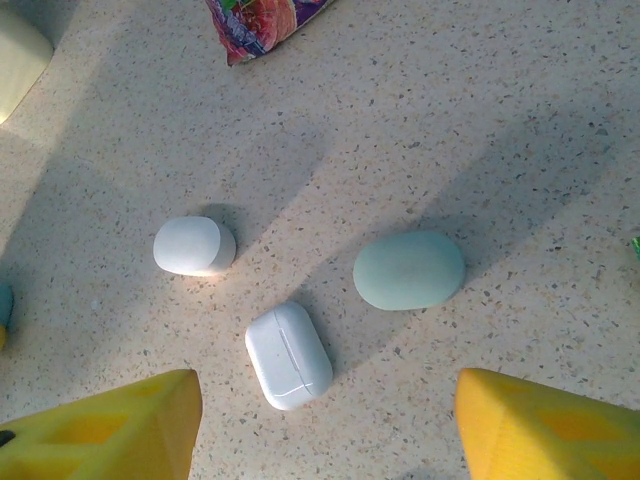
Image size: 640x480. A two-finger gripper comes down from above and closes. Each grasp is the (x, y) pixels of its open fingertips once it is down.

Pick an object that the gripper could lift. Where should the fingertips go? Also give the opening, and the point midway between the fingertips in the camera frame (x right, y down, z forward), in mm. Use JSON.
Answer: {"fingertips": [[251, 377], [338, 331]], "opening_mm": 65, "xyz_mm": [-17, 69, 242]}

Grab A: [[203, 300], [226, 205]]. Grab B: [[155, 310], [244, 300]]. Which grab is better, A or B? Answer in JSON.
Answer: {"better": "A", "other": "misses"}

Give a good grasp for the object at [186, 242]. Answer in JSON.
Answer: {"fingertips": [[197, 292], [208, 210]]}

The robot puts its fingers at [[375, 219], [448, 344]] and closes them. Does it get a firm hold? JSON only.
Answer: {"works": true}

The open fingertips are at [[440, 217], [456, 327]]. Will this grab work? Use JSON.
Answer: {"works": true}

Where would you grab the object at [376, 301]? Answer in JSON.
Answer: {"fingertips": [[399, 225], [424, 331]]}

